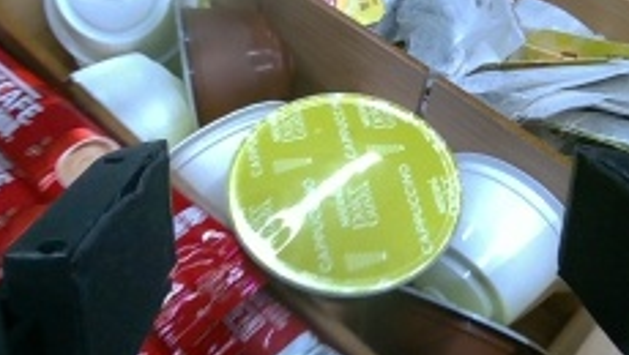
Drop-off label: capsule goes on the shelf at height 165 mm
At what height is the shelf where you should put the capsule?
The shelf is at a height of 165 mm.
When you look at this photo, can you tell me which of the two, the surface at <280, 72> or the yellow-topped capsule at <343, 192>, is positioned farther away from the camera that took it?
I think the surface at <280, 72>.
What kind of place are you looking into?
A divided wooden box or drawer
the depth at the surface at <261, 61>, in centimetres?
The camera is 18.2 centimetres from the surface at <261, 61>.
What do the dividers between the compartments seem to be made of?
They seem to be made of wood.
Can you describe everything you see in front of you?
A coffee capsule with a shiny yellow-green lid printed with the word CAPPUCCINO sits between two black gripper fingers. It rests on other white and brown capsules in a wooden compartment. Red packets lie to the left, and some crumpled silvery-white packets are in another compartment at the upper right.
